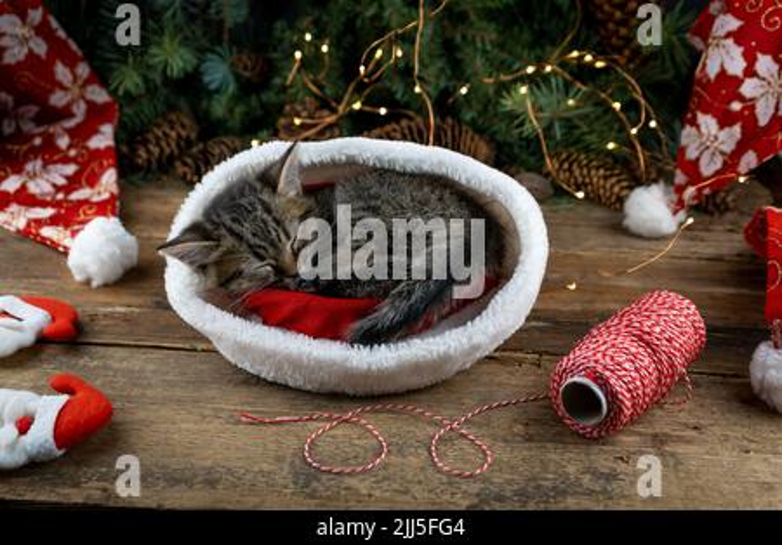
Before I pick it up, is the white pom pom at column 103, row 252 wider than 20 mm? Yes.
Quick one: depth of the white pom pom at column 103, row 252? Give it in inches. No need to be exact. Around 36 in.
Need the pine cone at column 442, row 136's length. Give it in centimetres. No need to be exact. Around 10 cm.
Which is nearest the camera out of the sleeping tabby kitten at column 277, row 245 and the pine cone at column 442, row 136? The sleeping tabby kitten.
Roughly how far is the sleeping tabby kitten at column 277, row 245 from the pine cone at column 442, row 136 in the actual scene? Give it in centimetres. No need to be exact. Around 27 cm.
